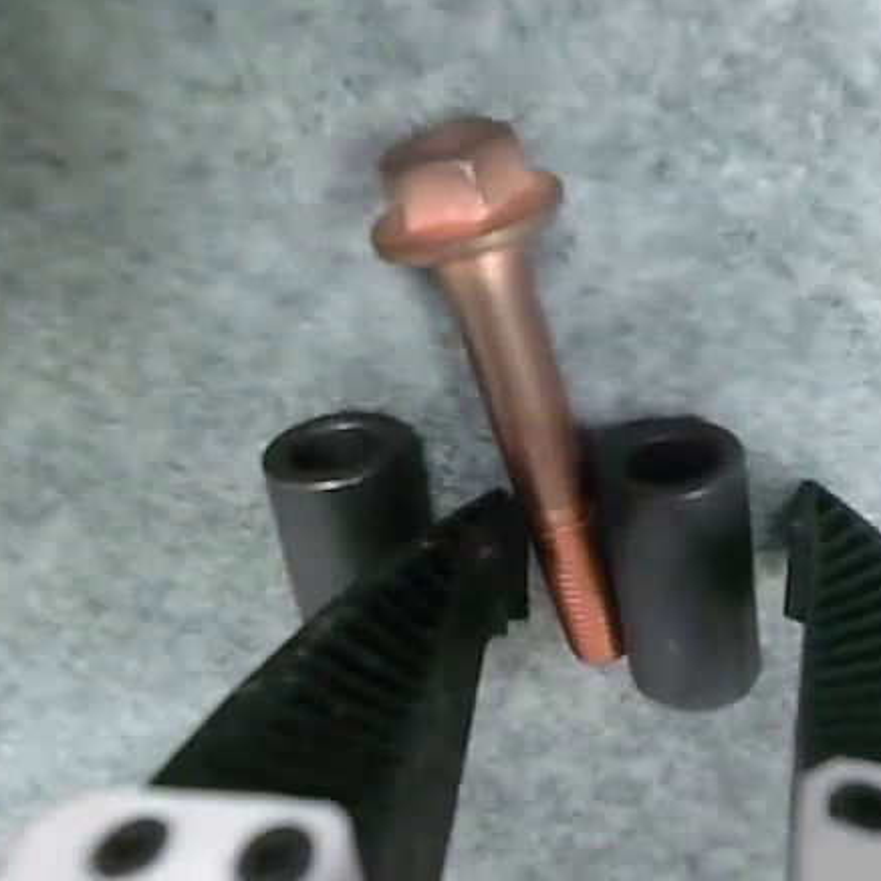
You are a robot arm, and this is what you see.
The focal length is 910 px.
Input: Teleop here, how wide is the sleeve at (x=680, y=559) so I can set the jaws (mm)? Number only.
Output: 19
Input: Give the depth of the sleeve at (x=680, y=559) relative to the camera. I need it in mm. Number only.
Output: 112
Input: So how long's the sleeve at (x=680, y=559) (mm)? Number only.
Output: 40
